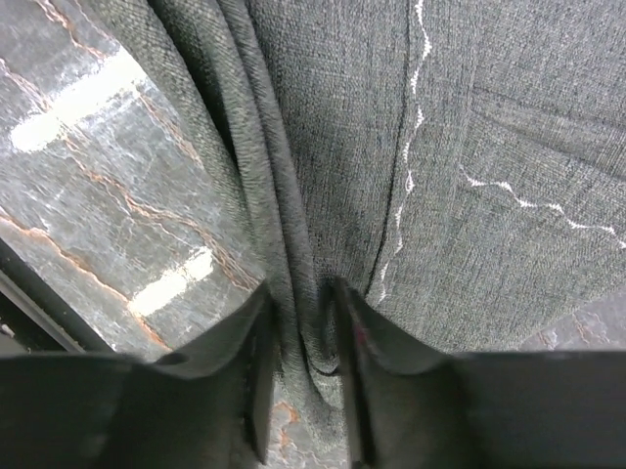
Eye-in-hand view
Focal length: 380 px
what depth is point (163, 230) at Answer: Around 14.3 cm.
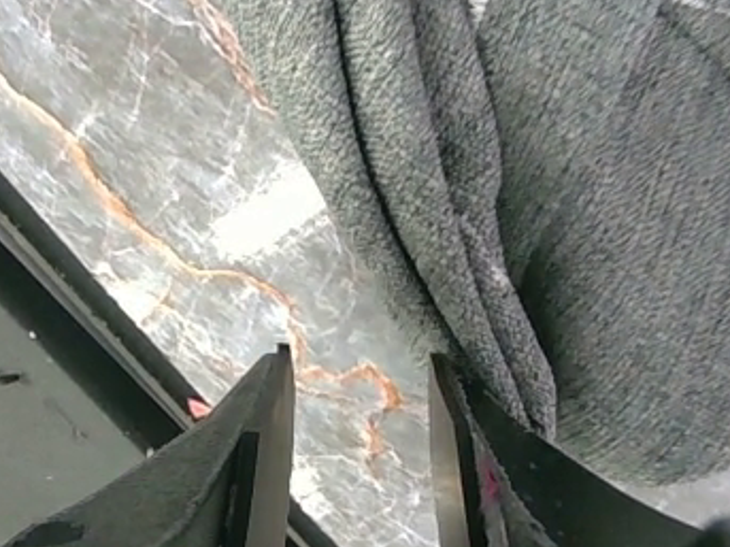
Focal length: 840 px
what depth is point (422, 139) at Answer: Around 13.6 cm.
